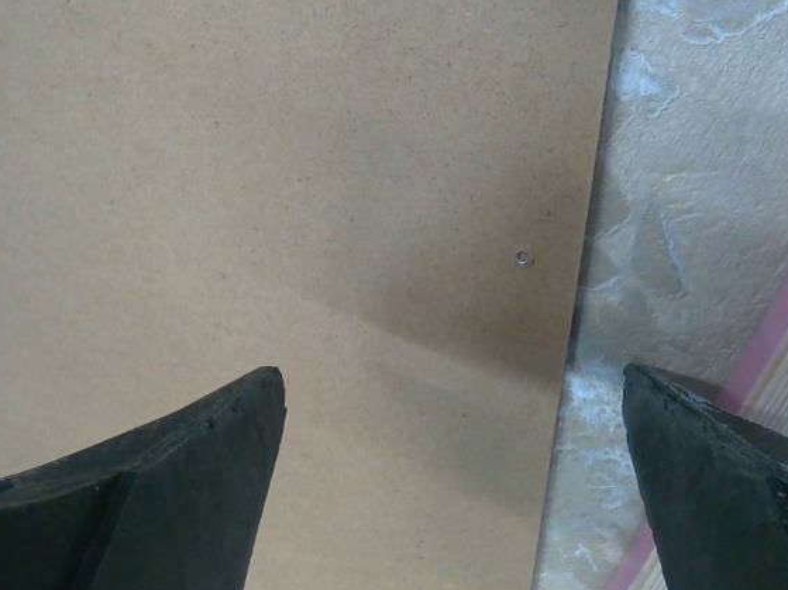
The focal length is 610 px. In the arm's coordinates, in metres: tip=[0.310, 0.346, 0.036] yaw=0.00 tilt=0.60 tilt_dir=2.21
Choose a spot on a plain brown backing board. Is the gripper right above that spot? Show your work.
Plain brown backing board: at (226, 141)
Where the gripper would land: (477, 352)
Gap right in the picture ≈ -0.072 m
Gap up in the picture ≈ 0.053 m
Picture right, in the arm's axes = (cos(yaw), sin(yaw)) = (cos(0.00), sin(0.00)) = (1.000, 0.000)
Picture up, in the arm's axes = (-sin(yaw), cos(yaw)) = (0.000, 1.000)
Move = gap right × picture right + gap up × picture up = -0.072 × (1.000, 0.000) + 0.053 × (0.000, 1.000) = (-0.072, 0.053) m
Target = tip + move = (0.310, 0.346) + (-0.072, 0.053) = (0.238, 0.399) m
Distance to move = √((-0.072)² + 0.053²) = 0.089 m
Lined up (within 0.02 m)? 0.089 ≥ 0.02, so no
